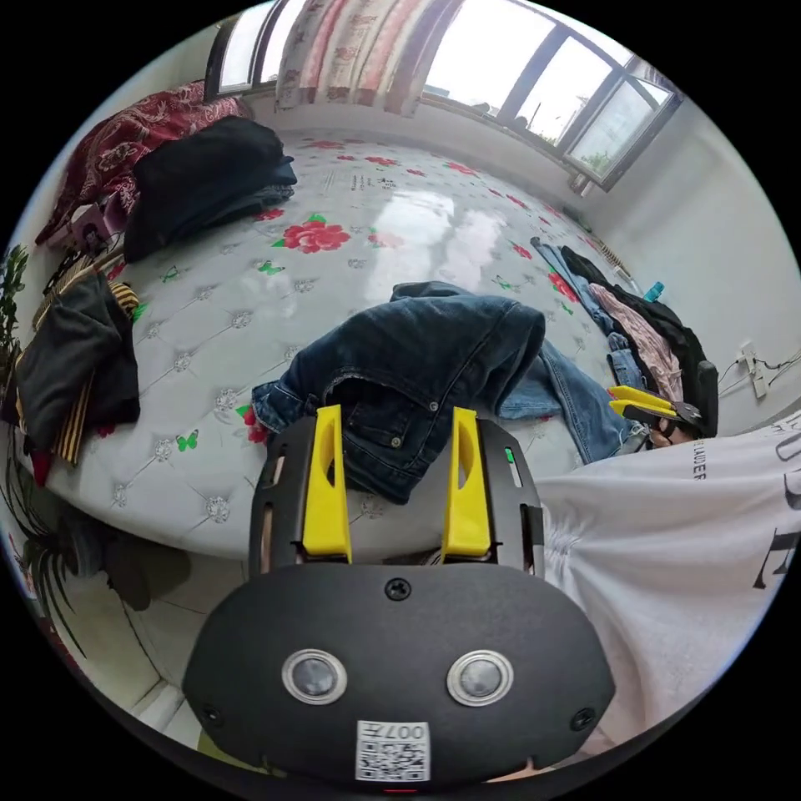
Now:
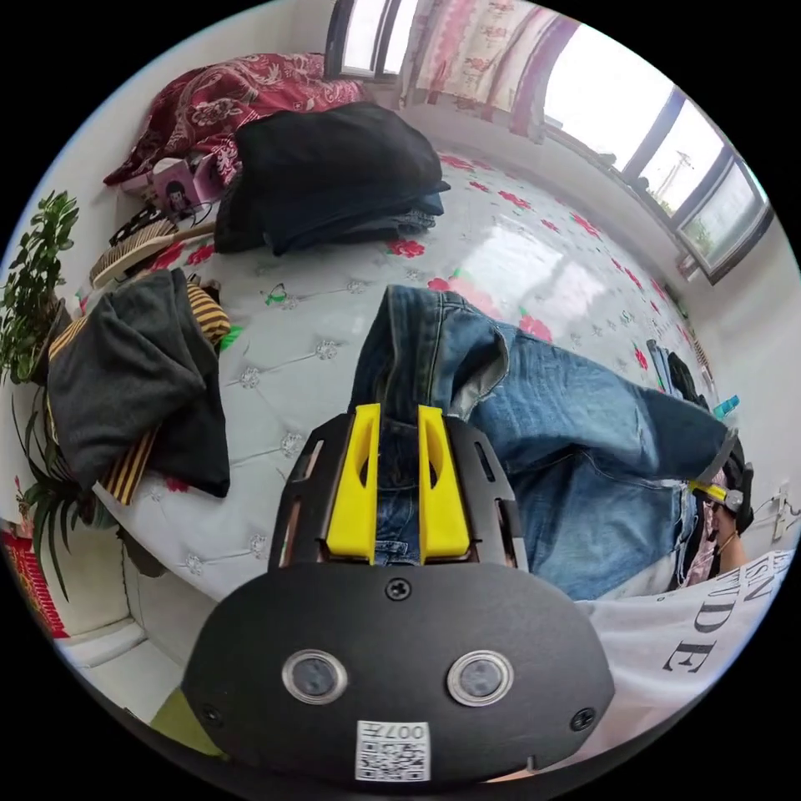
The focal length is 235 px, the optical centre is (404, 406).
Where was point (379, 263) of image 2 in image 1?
[246, 229]
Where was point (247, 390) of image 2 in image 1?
[151, 339]
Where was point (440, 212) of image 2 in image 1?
[294, 181]
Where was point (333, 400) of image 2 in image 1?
[209, 321]
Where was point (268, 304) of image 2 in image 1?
[164, 282]
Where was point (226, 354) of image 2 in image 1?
[137, 323]
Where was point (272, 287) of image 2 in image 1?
[167, 270]
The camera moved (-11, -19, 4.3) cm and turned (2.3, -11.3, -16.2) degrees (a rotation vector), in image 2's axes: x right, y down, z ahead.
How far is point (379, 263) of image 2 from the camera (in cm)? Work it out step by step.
Match in image 1: (246, 229)
Lens distortion: too large to triangulate
Estimated depth ≈ 40.0 cm
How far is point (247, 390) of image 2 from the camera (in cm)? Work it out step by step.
Match in image 1: (151, 339)
Lens distortion: too large to triangulate
Estimated depth ≈ 28.5 cm
